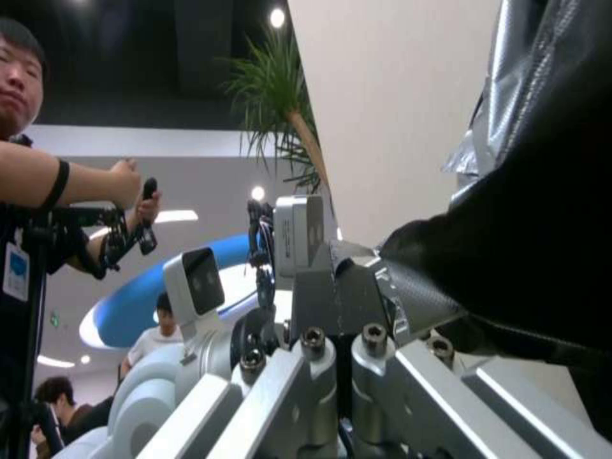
Point [195, 333] — depth?
A) 0.48 metres
B) 0.25 metres
C) 0.92 metres
D) 1.76 metres
Answer: B) 0.25 metres
Point [285, 262] — depth?
A) 0.07 metres
B) 0.04 metres
C) 0.12 metres
D) 0.21 metres
Answer: D) 0.21 metres
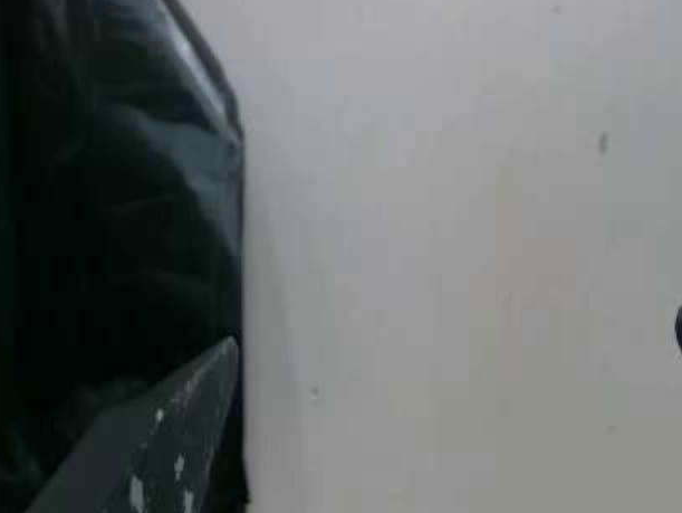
Point [306, 477] — depth?
A) 0.96 metres
B) 0.45 metres
Answer: B) 0.45 metres
Point [543, 455] — depth?
A) 0.89 metres
B) 0.43 metres
C) 1.85 metres
D) 0.21 metres
Answer: B) 0.43 metres
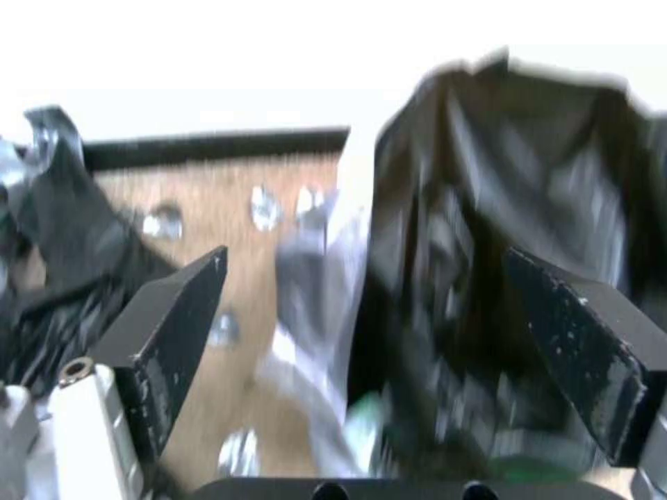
Point [480, 40] — depth?
A) 0.87 metres
B) 0.53 metres
C) 1.43 metres
D) 2.36 metres
Answer: B) 0.53 metres
Point [225, 124] — depth?
A) 0.57 metres
B) 0.28 metres
C) 0.14 metres
D) 0.07 metres
Answer: A) 0.57 metres
